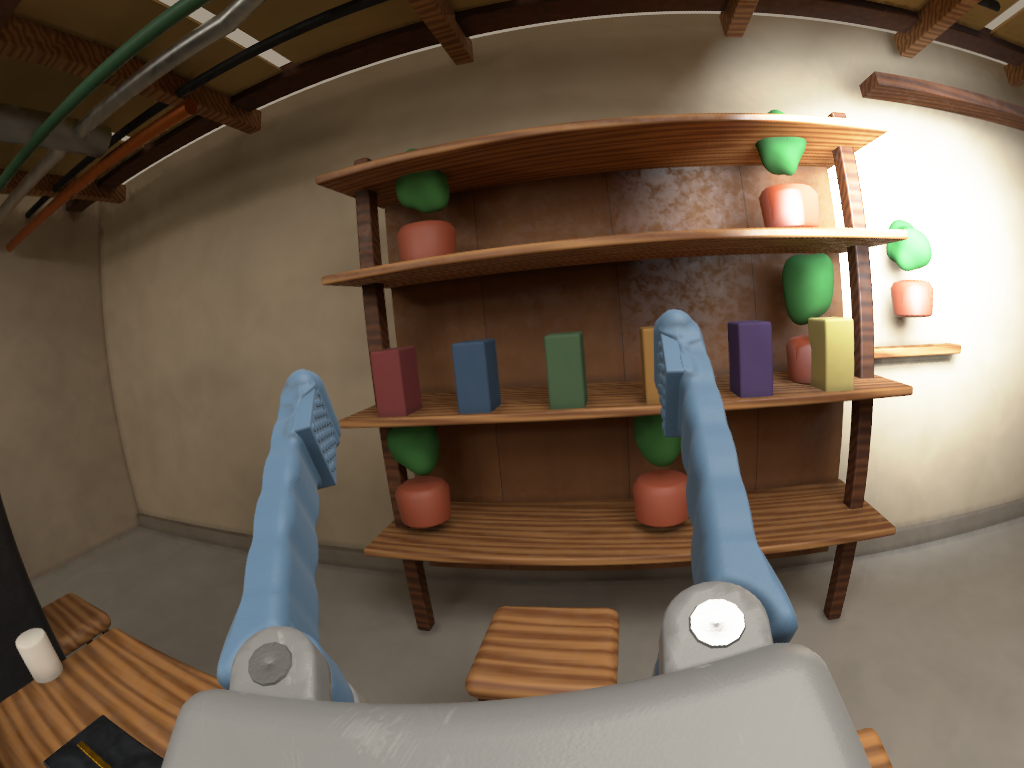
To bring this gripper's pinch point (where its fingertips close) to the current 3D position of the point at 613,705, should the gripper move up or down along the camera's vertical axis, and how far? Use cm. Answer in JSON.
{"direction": "down", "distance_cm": 4.3}

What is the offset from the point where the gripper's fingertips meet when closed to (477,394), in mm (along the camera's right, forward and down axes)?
(-109, 1429, 39)

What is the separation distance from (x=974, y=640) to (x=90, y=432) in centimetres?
595.8

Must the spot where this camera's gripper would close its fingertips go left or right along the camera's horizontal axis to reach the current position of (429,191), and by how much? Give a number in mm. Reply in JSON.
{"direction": "left", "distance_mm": 308}

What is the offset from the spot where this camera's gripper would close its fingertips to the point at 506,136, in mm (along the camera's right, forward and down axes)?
(-9, 1245, -819)

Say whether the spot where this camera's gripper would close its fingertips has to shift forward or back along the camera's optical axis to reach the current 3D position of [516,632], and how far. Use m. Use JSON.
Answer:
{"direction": "forward", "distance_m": 0.946}

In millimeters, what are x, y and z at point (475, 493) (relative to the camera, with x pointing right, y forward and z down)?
(-177, 2239, 530)

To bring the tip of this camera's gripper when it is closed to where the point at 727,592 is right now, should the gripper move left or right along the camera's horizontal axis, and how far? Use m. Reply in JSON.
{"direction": "right", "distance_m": 0.045}

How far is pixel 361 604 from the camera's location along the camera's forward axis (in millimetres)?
2325

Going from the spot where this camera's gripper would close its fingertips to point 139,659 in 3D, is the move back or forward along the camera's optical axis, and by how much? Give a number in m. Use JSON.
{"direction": "forward", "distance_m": 0.501}

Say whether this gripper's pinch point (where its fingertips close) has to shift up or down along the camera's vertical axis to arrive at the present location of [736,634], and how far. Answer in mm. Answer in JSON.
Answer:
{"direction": "down", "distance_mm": 42}

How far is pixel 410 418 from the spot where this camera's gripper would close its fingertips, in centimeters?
152.5

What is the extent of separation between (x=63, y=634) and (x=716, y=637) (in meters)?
1.901

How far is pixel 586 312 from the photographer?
78.47 inches

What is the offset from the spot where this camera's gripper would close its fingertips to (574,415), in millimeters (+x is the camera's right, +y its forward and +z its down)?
(212, 1350, 106)

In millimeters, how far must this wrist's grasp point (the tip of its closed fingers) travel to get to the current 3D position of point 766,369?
1473

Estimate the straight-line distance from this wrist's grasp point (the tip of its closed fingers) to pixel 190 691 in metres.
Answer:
0.963

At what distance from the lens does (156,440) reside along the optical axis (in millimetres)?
3090

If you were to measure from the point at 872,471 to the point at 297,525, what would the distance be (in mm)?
2836

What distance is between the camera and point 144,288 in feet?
9.466
